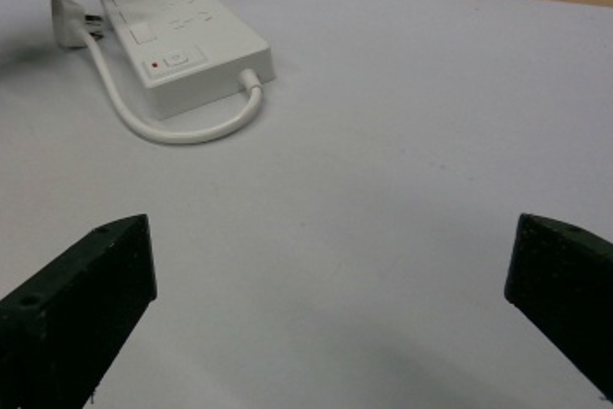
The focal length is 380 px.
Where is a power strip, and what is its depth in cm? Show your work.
Position in the image: (192, 47)
Opposite edges: (129, 58), (238, 18)
Span in the image = sqrt((238 - 129)^2 + (58 - 18)^2) = 116 px
Actual span: about 8.4 cm
Depth = focal length * actual span / span in the image = 380 * 8.4 / 116 = 27.5 cm
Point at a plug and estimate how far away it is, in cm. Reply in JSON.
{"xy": [69, 18], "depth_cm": 30.7}
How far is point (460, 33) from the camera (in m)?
0.285
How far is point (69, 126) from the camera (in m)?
0.247
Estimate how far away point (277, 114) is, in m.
0.235
